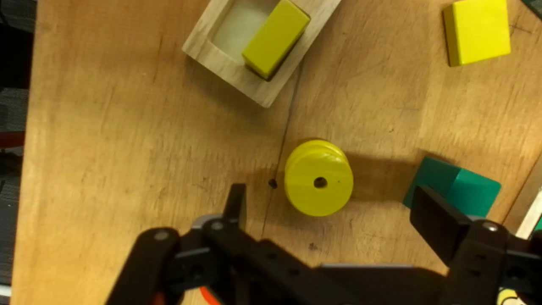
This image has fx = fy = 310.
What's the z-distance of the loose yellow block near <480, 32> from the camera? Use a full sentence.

The camera sees the loose yellow block near <480, 32> at a depth of 6.1 in.

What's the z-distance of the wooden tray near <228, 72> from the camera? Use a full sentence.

The camera sees the wooden tray near <228, 72> at a depth of 6.2 in.

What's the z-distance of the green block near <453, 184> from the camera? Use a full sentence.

The camera sees the green block near <453, 184> at a depth of 6.0 in.

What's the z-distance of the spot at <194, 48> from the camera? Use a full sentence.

The camera sees the spot at <194, 48> at a depth of 6.1 in.

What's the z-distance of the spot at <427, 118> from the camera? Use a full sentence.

The camera sees the spot at <427, 118> at a depth of 7.0 in.

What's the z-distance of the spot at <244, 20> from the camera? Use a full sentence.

The camera sees the spot at <244, 20> at a depth of 6.4 in.

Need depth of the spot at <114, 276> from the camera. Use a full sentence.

The spot at <114, 276> is at a depth of 7.5 in.

